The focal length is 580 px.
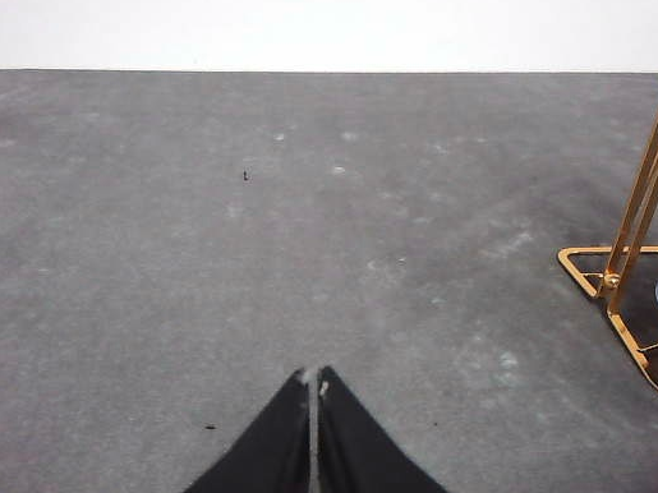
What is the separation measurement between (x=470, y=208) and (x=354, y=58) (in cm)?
34.5

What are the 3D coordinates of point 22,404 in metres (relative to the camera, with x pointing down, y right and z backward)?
(0.072, -0.139, -0.262)

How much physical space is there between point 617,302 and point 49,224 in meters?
0.357

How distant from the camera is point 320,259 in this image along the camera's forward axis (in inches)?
14.49

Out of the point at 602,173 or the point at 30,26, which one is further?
the point at 30,26

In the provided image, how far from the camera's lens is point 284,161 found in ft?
1.601

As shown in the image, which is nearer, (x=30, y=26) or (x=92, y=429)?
(x=92, y=429)

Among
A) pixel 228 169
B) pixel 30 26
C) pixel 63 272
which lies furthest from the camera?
pixel 30 26

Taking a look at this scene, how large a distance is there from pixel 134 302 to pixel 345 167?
0.728ft

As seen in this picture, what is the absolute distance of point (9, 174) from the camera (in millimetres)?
451

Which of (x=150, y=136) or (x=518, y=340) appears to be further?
(x=150, y=136)

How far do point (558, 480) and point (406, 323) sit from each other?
0.108 metres

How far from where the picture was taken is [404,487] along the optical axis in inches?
3.06

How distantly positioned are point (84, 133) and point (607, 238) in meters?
0.440

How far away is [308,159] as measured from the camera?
0.495m

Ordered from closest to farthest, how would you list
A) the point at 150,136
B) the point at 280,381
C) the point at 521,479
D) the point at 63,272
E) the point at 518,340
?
the point at 521,479 < the point at 280,381 < the point at 518,340 < the point at 63,272 < the point at 150,136

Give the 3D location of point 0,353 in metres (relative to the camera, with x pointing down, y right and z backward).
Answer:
(0.053, -0.164, -0.288)

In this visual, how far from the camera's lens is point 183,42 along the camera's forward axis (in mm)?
675

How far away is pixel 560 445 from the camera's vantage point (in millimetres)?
256

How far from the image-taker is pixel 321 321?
0.317 m

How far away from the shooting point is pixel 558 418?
10.58 inches

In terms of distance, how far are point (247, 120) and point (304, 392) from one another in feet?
1.590

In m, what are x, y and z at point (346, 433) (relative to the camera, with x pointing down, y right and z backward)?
(0.030, 0.003, -0.092)
